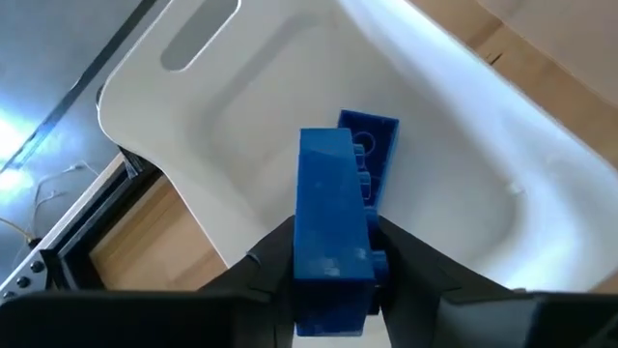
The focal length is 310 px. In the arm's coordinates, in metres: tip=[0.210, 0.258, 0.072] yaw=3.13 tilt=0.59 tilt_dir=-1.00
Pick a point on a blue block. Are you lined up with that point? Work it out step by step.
Blue block: pixel (327, 214)
Going straight down, the gripper lands at: (340, 231)
Error right in the image ≈ 0.003 m
Error up in the image ≈ 0.005 m
Image right, in the arm's axes = (cos(yaw), sin(yaw)) = (cos(3.13), sin(3.13)) = (-1.000, 0.012)
Image up, in the arm's axes = (-sin(yaw), cos(yaw)) = (-0.012, -1.000)
Move = error right × image right + error up × image up = 0.003 × (-1.000, 0.012) + 0.005 × (-0.012, -1.000) = (-0.003, -0.005) m
New position = tip + move = (0.210, 0.258) + (-0.003, -0.005) = (0.207, 0.253) m
Distance to move = √((-0.003)² + (-0.005)²) = 0.006 m
Lined up (within 0.02 m)? 0.006 < 0.02, so yes
